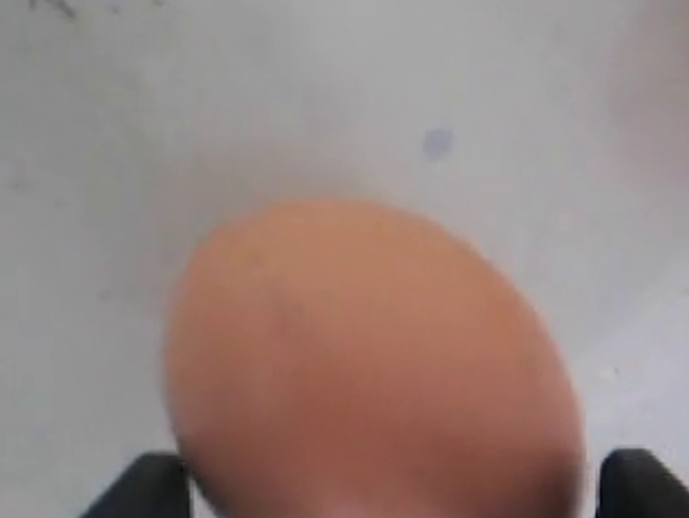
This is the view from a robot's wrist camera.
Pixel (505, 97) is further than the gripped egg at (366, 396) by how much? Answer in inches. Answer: 1.6
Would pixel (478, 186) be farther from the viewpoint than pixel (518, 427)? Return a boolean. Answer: true
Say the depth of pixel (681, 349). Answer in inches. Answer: 6.3
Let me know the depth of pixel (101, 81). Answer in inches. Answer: 5.0
